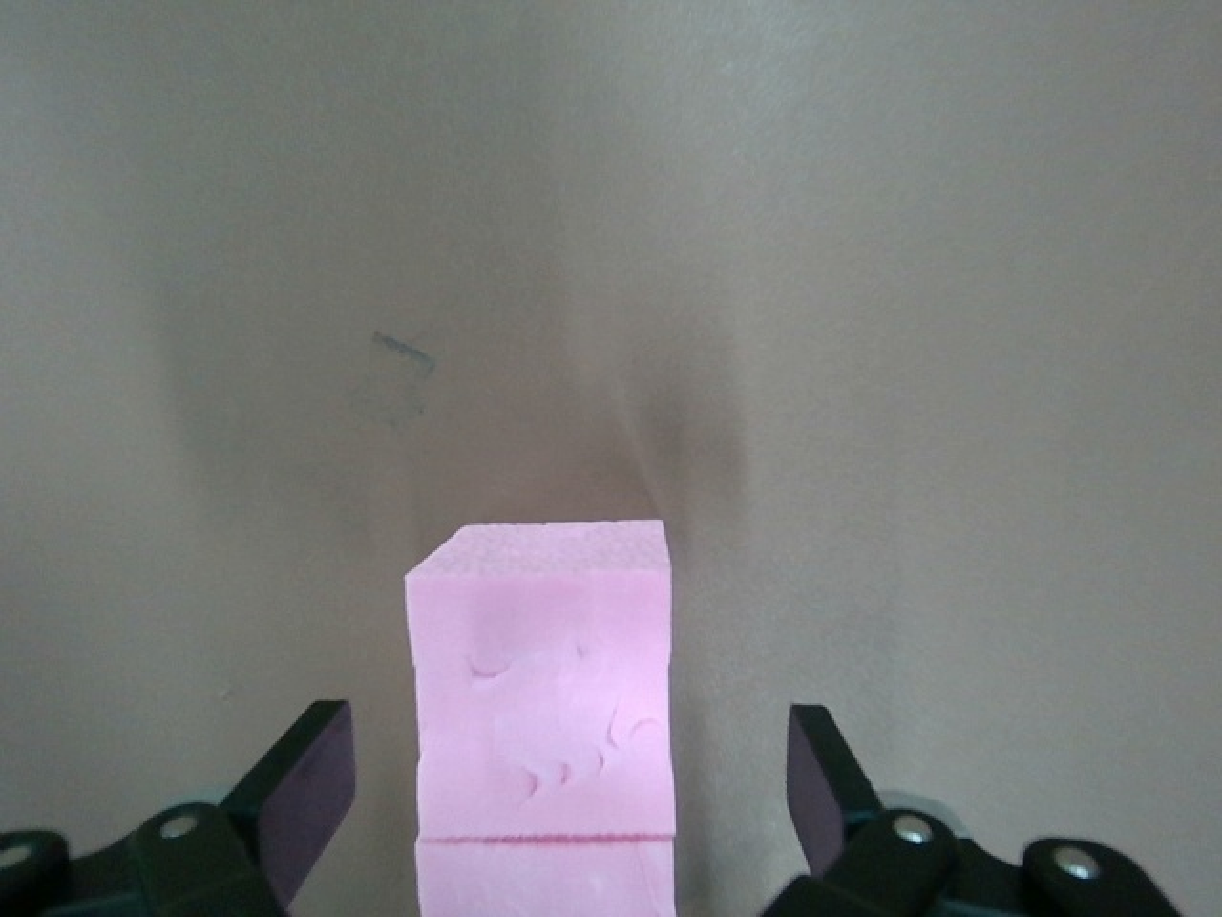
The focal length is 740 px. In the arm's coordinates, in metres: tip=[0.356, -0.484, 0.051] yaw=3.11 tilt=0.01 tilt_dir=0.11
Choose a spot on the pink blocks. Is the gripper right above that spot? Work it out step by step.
Pink blocks: at (543, 660)
Going straight down, the gripper lands at: (570, 746)
Gap right in the picture ≈ -0.005 m
Gap up in the picture ≈ 0.023 m
Picture right, in the arm's axes = (cos(yaw), sin(yaw)) = (cos(3.11), sin(3.11)) = (-1.000, 0.032)
Picture up, in the arm's axes = (-sin(yaw), cos(yaw)) = (-0.032, -1.000)
Move = gap right · picture right + gap up · picture up = -0.005 · (-1.000, 0.032) + 0.023 · (-0.032, -1.000) = (0.004, -0.023) m
Goal = tip + move = (0.356, -0.484) + (0.004, -0.023) = (0.360, -0.507) m
Distance to move = √(0.004² + (-0.023)²) = 0.023 m
Lined up (within 0.02 m)? 0.023 ≥ 0.02, so no
